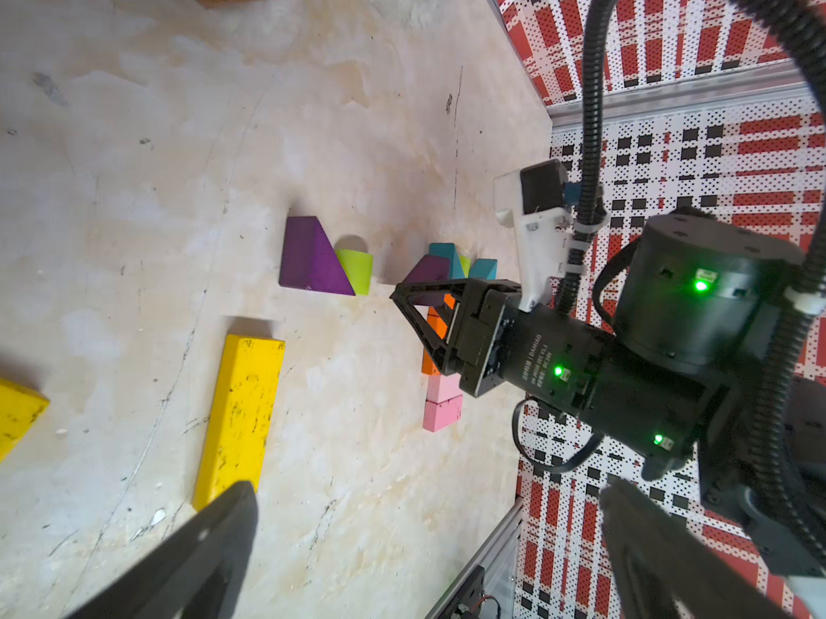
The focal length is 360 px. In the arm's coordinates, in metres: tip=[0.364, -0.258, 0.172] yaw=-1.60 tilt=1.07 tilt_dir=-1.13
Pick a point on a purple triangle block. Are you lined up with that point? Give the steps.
Purple triangle block: at (312, 270)
Going straight down, the gripper lands at: (164, 398)
Gap right in the picture ≈ 0.067 m
Gap up in the picture ≈ 0.060 m
Picture right, in the arm's axes = (cos(yaw), sin(yaw)) = (cos(-1.60), sin(-1.60)) = (-0.029, -1.000)
Picture up, in the arm's axes = (-sin(yaw), cos(yaw)) = (1.000, -0.029)
Move = gap right × picture right + gap up × picture up = 0.067 × (-0.029, -1.000) + 0.060 × (1.000, -0.029) = (0.058, -0.069) m
Goal = tip + move = (0.364, -0.258) + (0.058, -0.069) = (0.422, -0.327) m
Length of the move = √(0.058² + (-0.069)²) = 0.090 m
Lined up (within 0.02 m)? 0.090 ≥ 0.02, so no
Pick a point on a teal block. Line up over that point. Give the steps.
Teal block: at (445, 251)
Going straight down, the gripper lands at: (164, 398)
Gap right in the picture ≈ 0.234 m
Gap up in the picture ≈ 0.080 m
Picture right, in the arm's axes = (cos(yaw), sin(yaw)) = (cos(-1.60), sin(-1.60)) = (-0.029, -1.000)
Picture up, in the arm's axes = (-sin(yaw), cos(yaw)) = (1.000, -0.029)
Move = gap right × picture right + gap up × picture up = 0.234 × (-0.029, -1.000) + 0.080 × (1.000, -0.029) = (0.073, -0.236) m
Goal = tip + move = (0.364, -0.258) + (0.073, -0.236) = (0.437, -0.494) m
Length of the move = √(0.073² + (-0.236)²) = 0.247 m
Lined up before the move (within 0.02 m)? 0.247 ≥ 0.02, so no
